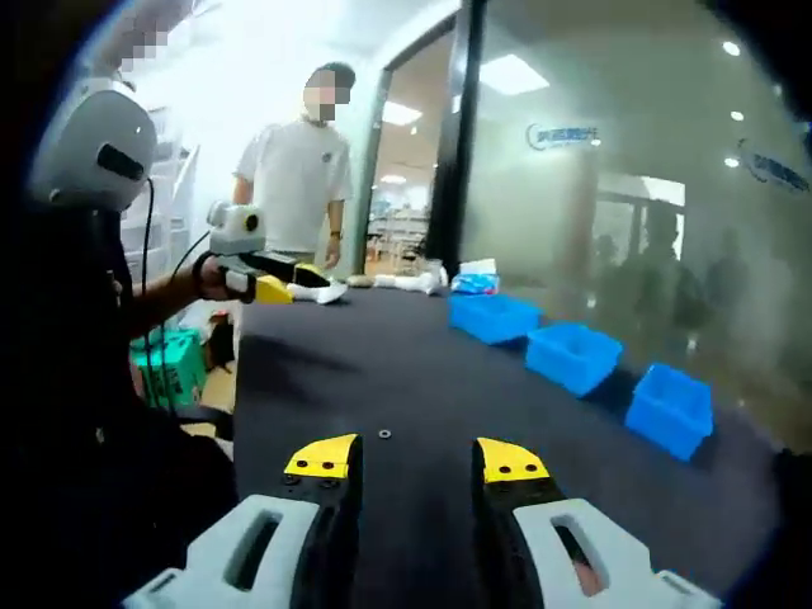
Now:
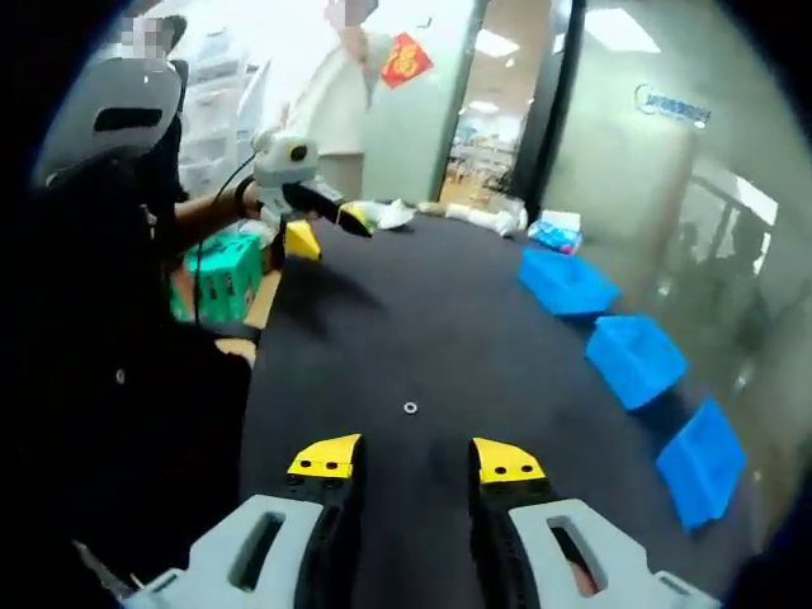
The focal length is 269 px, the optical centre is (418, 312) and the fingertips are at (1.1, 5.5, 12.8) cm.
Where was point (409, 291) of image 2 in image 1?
[358, 349]
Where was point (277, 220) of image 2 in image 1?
[244, 279]
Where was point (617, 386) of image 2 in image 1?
[562, 380]
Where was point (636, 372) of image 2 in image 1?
[578, 365]
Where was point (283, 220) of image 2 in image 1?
[251, 278]
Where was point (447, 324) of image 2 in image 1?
[400, 369]
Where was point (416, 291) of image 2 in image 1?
[365, 348]
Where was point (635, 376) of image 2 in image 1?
[577, 368]
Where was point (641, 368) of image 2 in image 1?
[582, 361]
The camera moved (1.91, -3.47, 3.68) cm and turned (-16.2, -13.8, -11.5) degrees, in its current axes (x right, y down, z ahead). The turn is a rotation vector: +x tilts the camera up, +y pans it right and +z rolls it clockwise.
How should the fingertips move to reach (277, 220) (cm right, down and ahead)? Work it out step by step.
Match in image 1: (244, 279)
Lens distortion: too large to triangulate
Depth: about 25.2 cm
Right of the camera: about -15.4 cm
Down from the camera: about -10.1 cm
From the fingertips = (right, down, depth) - fingertips = (-15.4, -10.1, 25.2) - (1.1, 5.5, 12.8) = (-16.5, -15.6, 12.4) cm
Between the fingers? no
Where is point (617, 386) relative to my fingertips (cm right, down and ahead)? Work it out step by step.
Match in image 1: (562, 380)
Lens distortion: noticeable, but triangulation still works here
Corrected for the turn = (562, 380) rotated by (16.2, 13.8, 11.5) degrees = (637, 345)
Parallax in y = 345 - 386 = -41 px
Pixels from centre = 345 - 312 = 33 px
Depth = (focal length * move down - pixels from centre * move ahead) / parallax = (269 * (-3.47) - 33 * 3.68) / (-41) = (-933.43 - 121.44) / (-41) = -1054.87 / (-41) = 25.7 cm
Right of the camera: about 24.6 cm
Down from the camera: about 9.1 cm
From the fingertips = (right, down, depth) - fingertips = (24.6, 9.1, 25.7) - (1.1, 5.5, 12.8) = (23.5, 3.6, 12.9) cm
Between the fingers? no
